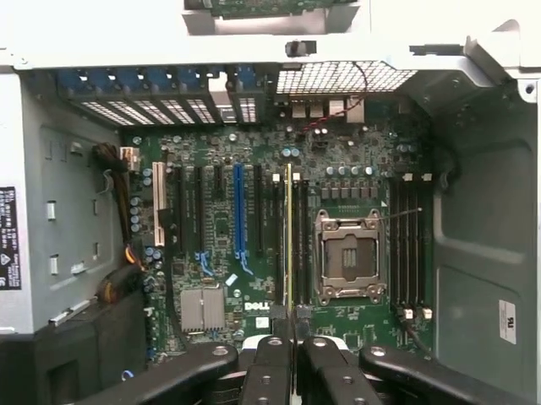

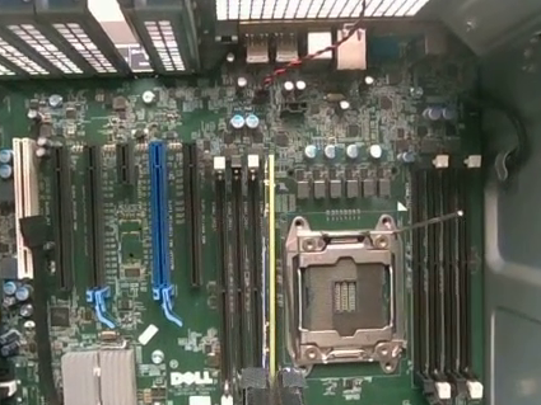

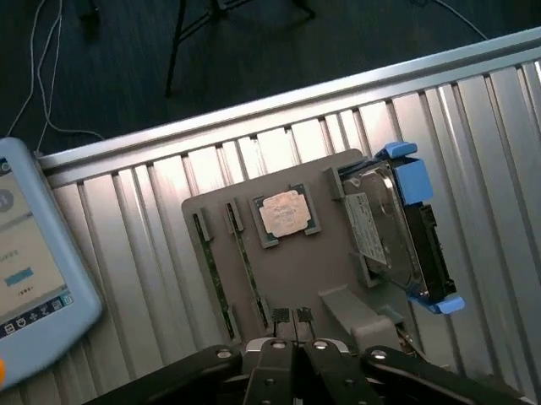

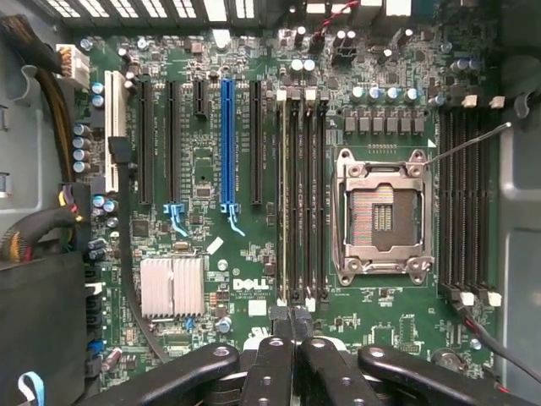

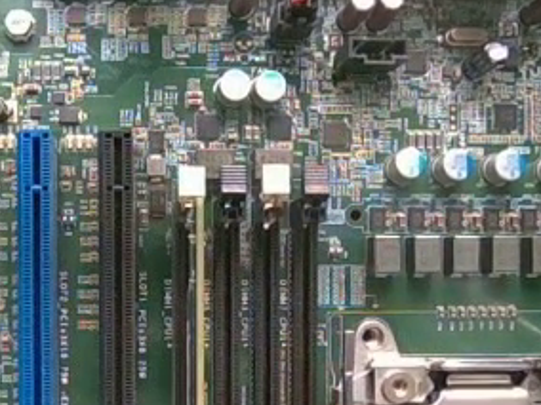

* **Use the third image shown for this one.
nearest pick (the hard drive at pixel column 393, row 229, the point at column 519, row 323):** the hard drive at pixel column 393, row 229
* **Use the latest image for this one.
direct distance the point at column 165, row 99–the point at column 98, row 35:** 1.0 inches
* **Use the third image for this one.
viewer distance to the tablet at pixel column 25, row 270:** 13.1 inches
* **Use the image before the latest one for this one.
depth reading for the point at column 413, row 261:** 9.7 inches
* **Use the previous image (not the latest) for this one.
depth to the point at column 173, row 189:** 9.4 inches
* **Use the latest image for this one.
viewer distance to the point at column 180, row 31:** 8.0 inches
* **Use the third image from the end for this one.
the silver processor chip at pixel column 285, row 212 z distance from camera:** 13.8 inches
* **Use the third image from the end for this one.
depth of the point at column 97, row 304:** 13.2 inches
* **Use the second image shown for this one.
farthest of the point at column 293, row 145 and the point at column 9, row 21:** the point at column 293, row 145
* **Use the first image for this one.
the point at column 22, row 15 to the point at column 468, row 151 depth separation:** 2.3 inches
